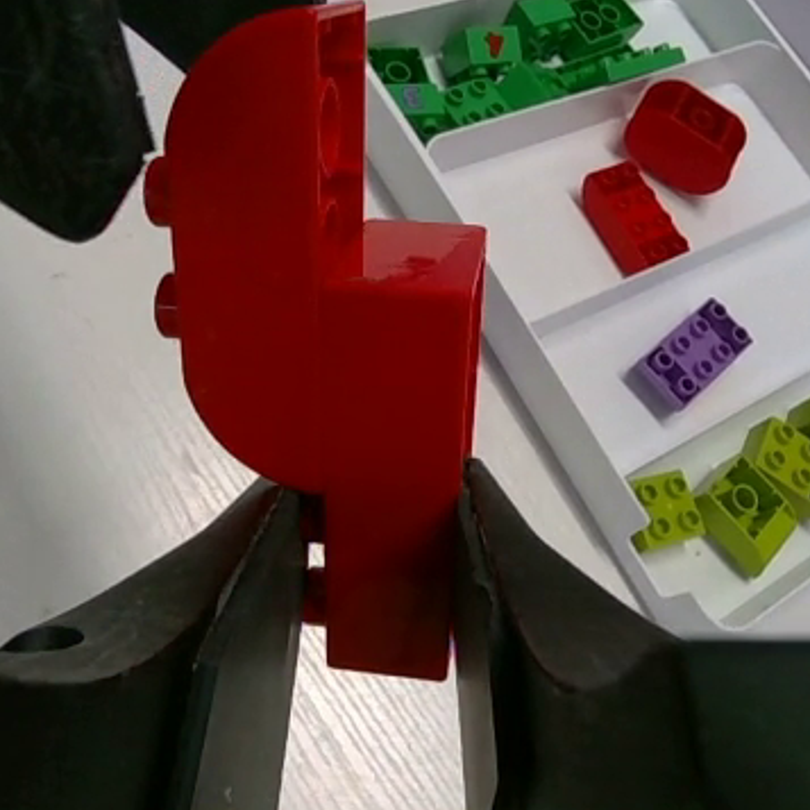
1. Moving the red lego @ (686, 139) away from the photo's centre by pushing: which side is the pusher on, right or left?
Left
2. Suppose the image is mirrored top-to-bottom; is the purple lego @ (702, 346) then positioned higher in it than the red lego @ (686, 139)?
Yes
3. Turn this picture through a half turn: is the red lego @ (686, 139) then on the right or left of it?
Left
